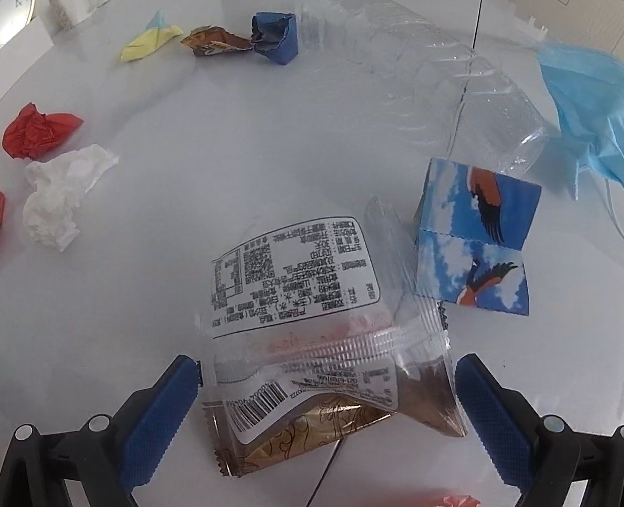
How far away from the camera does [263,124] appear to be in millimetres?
177

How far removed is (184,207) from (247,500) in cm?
14.5

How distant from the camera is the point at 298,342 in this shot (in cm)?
8.2

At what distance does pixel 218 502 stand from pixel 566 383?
179 millimetres

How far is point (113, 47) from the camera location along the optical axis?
0.257 meters

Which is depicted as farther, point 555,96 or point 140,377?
point 555,96

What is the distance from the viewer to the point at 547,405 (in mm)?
108

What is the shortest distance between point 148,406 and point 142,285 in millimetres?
82

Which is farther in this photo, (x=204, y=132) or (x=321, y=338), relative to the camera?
(x=204, y=132)

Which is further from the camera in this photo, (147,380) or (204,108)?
(204,108)

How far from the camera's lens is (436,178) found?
11.3 cm

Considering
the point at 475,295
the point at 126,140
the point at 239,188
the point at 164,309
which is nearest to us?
the point at 475,295

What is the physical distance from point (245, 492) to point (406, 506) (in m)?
0.069

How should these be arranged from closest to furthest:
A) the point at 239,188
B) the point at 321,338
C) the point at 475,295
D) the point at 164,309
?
the point at 321,338 → the point at 475,295 → the point at 164,309 → the point at 239,188

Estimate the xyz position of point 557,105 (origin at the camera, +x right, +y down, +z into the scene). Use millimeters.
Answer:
(168, -107, 148)

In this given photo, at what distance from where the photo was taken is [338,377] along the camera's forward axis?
8.1 centimetres

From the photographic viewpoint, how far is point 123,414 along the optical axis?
6.5cm

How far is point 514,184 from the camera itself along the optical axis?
0.333ft

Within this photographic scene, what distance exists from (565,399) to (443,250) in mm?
111

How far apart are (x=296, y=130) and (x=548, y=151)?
7.15 inches

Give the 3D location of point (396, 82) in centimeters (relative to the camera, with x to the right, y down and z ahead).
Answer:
(5.9, -12.4, 19.4)

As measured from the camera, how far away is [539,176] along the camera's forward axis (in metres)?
0.162

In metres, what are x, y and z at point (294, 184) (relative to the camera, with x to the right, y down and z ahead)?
(-0.009, -0.036, 0.158)
